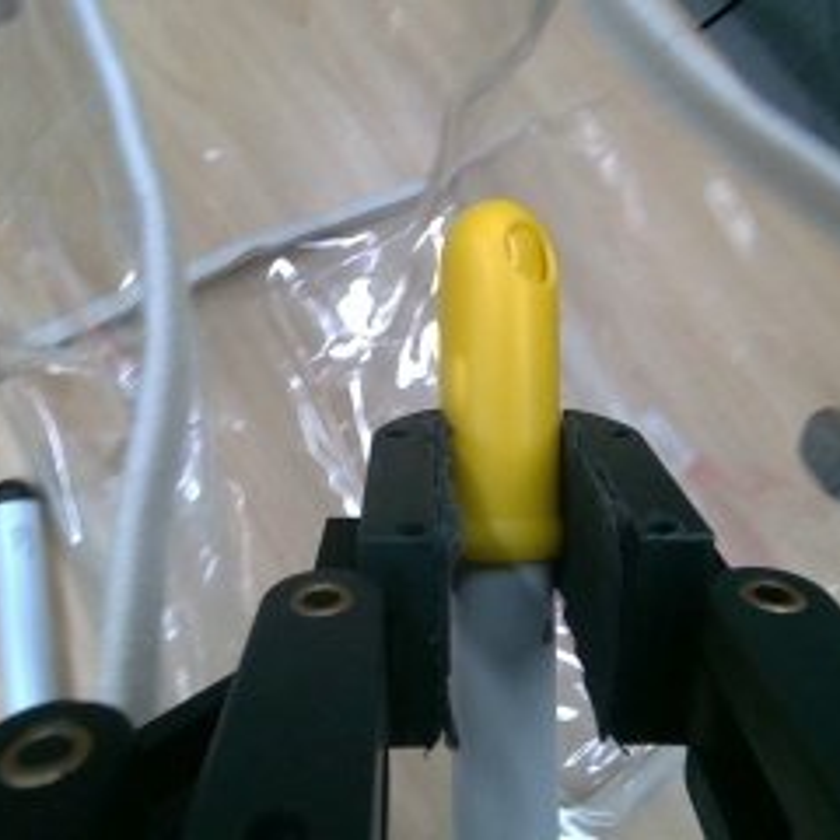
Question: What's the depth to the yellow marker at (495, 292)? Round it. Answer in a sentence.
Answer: Relative to the camera, the yellow marker at (495, 292) sits at a depth of 0.11 metres.

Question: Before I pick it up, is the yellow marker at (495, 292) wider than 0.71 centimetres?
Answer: yes

